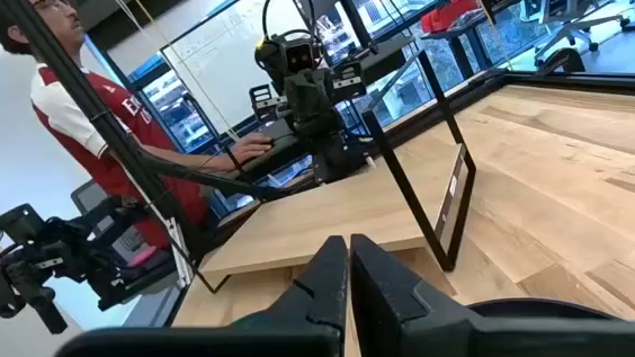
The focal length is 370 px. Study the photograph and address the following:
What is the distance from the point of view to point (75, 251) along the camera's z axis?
2.501 feet

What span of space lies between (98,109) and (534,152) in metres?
0.738

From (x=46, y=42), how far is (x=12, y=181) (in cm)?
234.3

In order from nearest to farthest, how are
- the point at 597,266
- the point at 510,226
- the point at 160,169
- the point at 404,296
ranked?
the point at 404,296, the point at 597,266, the point at 510,226, the point at 160,169

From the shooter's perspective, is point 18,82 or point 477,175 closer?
point 477,175

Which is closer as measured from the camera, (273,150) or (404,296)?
(404,296)

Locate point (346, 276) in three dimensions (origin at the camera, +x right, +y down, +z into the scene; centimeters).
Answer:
(0.6, 2.1, 7.7)

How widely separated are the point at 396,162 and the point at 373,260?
245 millimetres

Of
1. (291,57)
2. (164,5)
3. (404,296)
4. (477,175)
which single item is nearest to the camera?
(404,296)

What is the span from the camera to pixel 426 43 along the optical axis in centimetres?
289.6

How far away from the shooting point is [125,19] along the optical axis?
3266mm

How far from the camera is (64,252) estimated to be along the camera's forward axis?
0.735m

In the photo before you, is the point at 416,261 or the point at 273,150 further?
the point at 273,150

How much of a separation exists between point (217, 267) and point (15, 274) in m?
0.487

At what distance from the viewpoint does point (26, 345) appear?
258.6 cm

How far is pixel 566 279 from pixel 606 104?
31.5 centimetres

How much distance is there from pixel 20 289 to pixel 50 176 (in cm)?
232.2

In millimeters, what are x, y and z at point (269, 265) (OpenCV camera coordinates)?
(-64, 116, 484)

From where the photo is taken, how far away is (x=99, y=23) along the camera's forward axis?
3266 mm

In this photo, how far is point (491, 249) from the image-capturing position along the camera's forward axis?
14.00 inches

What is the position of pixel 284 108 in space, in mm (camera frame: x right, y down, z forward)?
(-54, -113, 596)

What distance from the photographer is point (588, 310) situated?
24.9cm

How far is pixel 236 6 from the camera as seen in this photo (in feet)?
10.152
